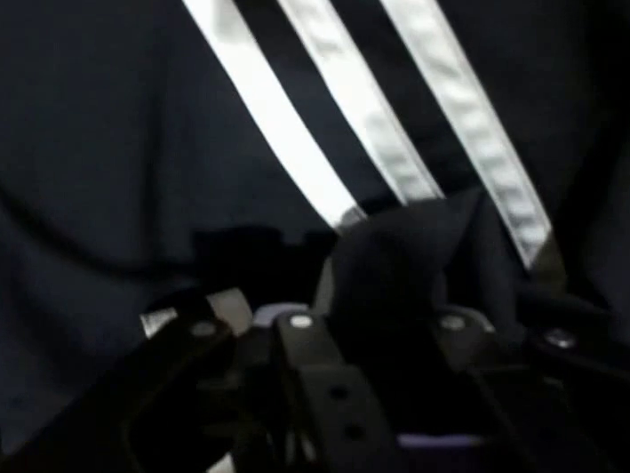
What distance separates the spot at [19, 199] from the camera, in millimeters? About 161 mm
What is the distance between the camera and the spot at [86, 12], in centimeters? About 15.3 cm
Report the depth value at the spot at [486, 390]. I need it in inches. About 4.0 in
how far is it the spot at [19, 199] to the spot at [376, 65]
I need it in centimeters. About 9.5 cm
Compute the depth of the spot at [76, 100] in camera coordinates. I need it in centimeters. About 15.7 cm
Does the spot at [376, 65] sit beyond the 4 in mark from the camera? Yes
